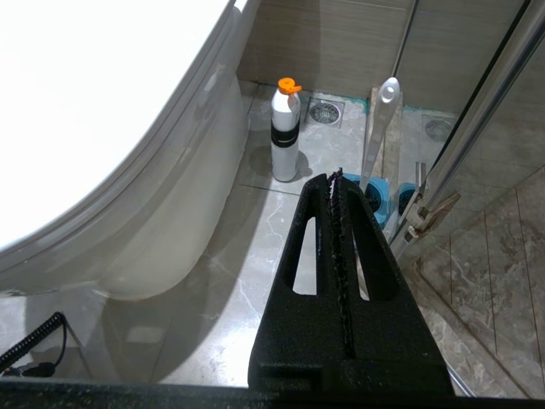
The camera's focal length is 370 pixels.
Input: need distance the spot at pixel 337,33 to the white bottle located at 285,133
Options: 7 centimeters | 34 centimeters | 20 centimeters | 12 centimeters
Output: 34 centimeters
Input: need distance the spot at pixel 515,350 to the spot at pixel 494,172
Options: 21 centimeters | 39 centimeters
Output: 39 centimeters
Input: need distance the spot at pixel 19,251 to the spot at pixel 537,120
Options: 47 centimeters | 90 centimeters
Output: 47 centimeters
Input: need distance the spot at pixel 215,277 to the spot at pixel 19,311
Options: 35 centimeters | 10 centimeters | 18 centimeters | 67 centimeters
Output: 35 centimeters
